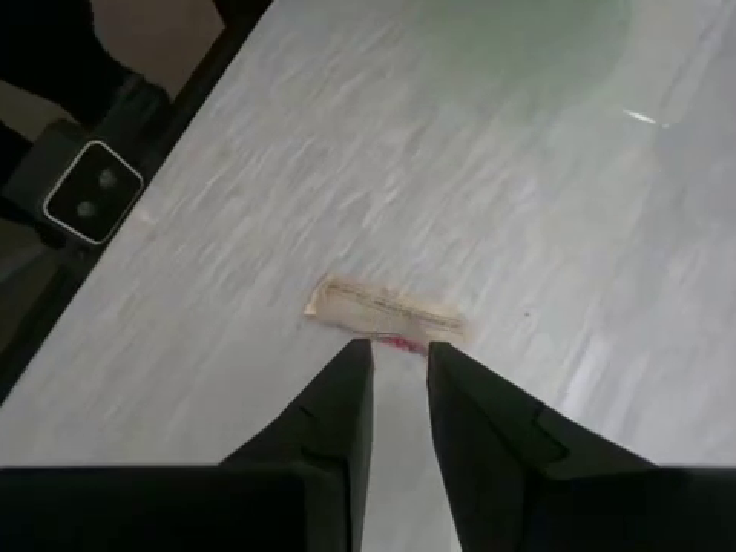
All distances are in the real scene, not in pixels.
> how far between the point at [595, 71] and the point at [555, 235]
About 9.5 cm.
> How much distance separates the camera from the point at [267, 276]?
About 24.2 cm.
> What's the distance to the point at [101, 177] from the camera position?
About 23.5 cm.
